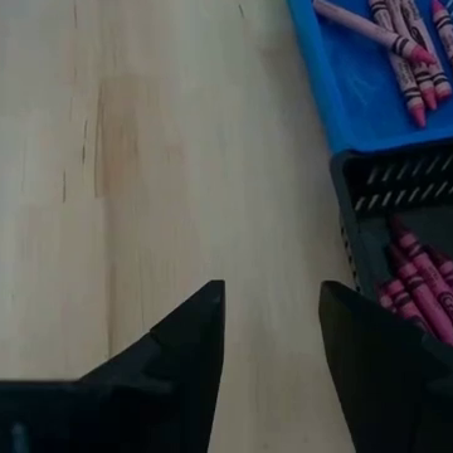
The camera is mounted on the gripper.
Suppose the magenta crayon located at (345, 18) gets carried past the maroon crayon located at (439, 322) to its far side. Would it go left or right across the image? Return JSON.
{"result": "right"}
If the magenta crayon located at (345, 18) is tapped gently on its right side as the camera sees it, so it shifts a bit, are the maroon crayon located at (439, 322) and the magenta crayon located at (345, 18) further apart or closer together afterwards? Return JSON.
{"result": "further apart"}
